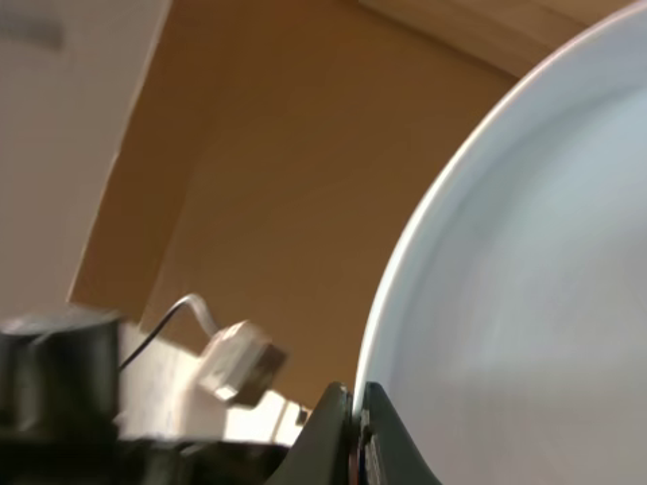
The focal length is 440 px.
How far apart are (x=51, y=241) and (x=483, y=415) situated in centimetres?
133.3

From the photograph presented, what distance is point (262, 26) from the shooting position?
741 millimetres

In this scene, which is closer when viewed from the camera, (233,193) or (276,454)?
(276,454)

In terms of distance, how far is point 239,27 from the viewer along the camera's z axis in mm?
740

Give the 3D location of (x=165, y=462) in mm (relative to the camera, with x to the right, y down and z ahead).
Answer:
(-72, 101, 206)

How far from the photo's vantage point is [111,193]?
0.755 m

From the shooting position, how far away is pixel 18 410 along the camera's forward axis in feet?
0.790

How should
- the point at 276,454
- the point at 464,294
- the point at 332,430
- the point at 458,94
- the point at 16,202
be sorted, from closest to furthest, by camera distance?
the point at 332,430 → the point at 464,294 → the point at 276,454 → the point at 458,94 → the point at 16,202

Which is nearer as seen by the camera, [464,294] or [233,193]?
[464,294]

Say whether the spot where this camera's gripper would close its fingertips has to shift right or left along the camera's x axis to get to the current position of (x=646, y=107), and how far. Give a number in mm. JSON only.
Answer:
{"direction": "right", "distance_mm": 77}

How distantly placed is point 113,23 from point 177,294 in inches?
29.95

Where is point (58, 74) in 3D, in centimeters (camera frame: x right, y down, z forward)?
(-66.8, -42.6, 114.8)

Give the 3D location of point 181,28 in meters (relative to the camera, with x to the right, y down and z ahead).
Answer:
(-0.233, -0.354, 0.737)

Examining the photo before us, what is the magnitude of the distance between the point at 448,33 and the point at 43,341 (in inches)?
28.28

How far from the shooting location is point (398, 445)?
0.064 metres

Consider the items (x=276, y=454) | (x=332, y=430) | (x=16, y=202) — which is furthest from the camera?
(x=16, y=202)

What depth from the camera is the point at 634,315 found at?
0.121 meters

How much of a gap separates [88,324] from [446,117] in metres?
0.636

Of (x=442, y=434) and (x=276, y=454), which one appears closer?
(x=442, y=434)

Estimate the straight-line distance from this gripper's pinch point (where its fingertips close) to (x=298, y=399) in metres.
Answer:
0.751

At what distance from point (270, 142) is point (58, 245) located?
30.63 inches

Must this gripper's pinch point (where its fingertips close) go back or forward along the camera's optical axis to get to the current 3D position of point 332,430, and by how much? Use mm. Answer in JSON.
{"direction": "back", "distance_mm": 25}

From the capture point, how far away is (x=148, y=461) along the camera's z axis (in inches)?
8.59

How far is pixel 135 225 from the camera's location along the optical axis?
0.759 m

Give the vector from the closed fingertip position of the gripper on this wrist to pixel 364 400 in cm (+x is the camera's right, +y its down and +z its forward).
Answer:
(0.1, -0.5, -1.4)

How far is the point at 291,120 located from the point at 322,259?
24.3cm

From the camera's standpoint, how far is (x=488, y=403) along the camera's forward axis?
11.2cm
